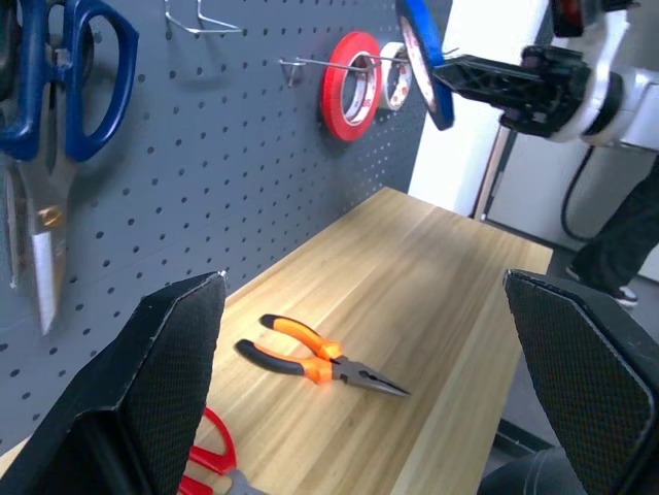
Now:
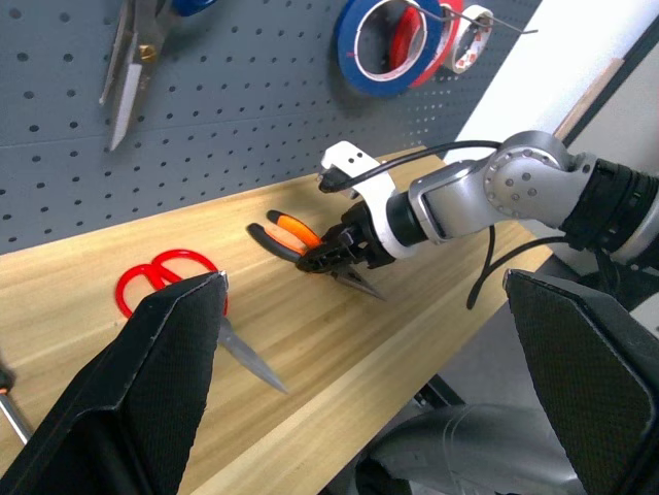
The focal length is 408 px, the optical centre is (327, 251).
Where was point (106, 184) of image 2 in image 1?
[54, 362]
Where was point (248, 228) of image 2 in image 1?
[236, 346]
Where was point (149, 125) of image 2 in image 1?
[85, 282]
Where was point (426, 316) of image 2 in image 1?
[456, 375]
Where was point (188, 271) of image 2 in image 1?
hidden
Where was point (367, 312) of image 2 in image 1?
[392, 397]
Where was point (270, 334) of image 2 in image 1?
[294, 469]
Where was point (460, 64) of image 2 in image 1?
[395, 100]
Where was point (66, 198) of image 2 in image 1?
[8, 397]
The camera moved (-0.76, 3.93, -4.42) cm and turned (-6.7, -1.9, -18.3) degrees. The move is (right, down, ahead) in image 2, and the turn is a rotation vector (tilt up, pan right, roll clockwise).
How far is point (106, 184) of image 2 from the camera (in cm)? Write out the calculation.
Match in image 1: (54, 362)
Lens distortion: small
Corrected for the turn = (54, 362) rotated by (6.7, 1.9, 18.3) degrees = (63, 226)
Disparity in x = 63 - 106 = -43 px
Pixels from centre = 63 - 327 = -264 px
Depth = (focal length * move right - pixels from centre * move ahead) / disparity = (408 * (-0.76) - (-264) * (-4.42)) / (-43) = (-310.08 - 1166.88) / (-43) = -1476.96 / (-43) = 34.3 cm
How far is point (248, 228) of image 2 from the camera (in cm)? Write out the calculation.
Match in image 1: (236, 346)
Lens distortion: small
Corrected for the turn = (236, 346) rotated by (6.7, 1.9, 18.3) degrees = (234, 267)
Disparity in y = 267 - 228 = 39 px
Pixels from centre = 267 - 251 = 16 px
Depth = (focal length * move down - pixels from centre * move ahead) / disparity = (408 * 3.93 - 16 * (-4.42)) / 39 = (1603.44 - (-70.72)) / 39 = 1674.16 / 39 = 42.9 cm
